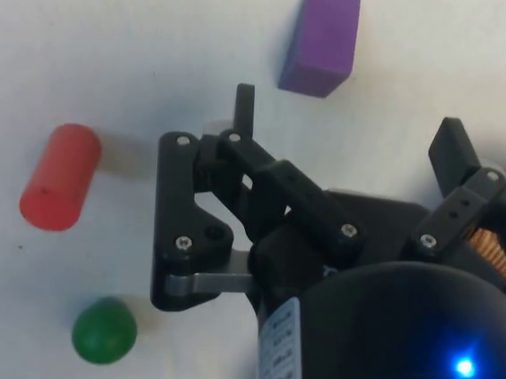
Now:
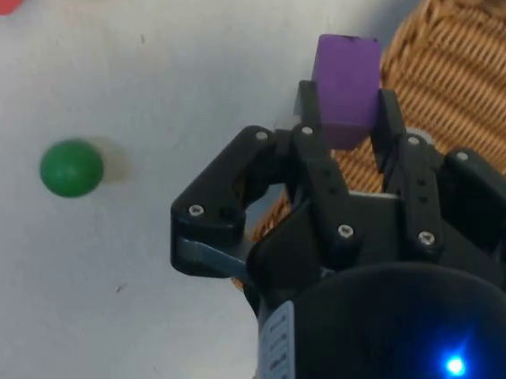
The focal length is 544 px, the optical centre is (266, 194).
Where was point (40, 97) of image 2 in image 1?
[76, 262]
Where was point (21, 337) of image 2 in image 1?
out of view
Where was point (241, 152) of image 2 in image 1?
moved
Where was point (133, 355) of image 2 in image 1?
out of view
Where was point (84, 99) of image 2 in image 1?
[122, 263]
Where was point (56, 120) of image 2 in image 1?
[91, 281]
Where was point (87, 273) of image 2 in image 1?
out of view
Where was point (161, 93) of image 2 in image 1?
hidden
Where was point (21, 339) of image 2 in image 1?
out of view
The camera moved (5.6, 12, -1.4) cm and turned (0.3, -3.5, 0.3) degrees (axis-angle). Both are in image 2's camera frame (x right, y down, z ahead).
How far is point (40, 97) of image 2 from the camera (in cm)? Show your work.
Match in image 1: (76, 262)
Lens distortion: small
Without the rotation = (76, 262) rotated by (-0.3, 3.5, -0.3) degrees = (113, 264)
Disparity in y = 264 - 97 = 167 px
Pixels from centre = 264 - 194 = 70 px
Depth = (focal length * move down - pixels from centre * move ahead) / disparity = (544 * 12 - 70 * (-1.4)) / 167 = (6528 - (-98)) / 167 = 6626 / 167 = 39.7 cm
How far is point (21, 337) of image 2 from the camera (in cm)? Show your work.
Match in image 1: out of view, so can't triangulate
Depth by eye ~ 55.3 cm
